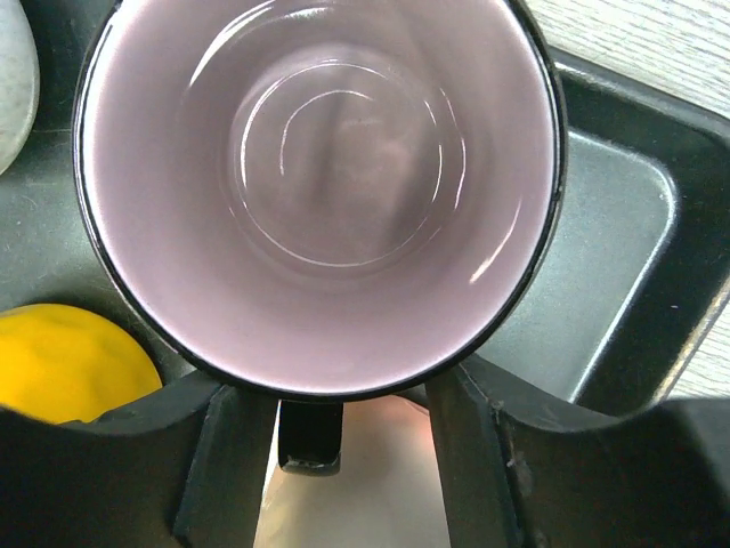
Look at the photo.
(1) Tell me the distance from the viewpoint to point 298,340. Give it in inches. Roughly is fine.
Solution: Around 4 inches.
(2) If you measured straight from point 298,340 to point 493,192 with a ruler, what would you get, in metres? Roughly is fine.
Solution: Best guess: 0.05 metres.
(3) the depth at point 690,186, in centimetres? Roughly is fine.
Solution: Point 690,186 sits about 16 centimetres away.
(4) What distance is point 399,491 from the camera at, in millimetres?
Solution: About 132 millimetres.
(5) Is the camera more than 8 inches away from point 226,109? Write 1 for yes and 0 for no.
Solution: 0
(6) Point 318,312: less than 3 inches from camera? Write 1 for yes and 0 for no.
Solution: 0
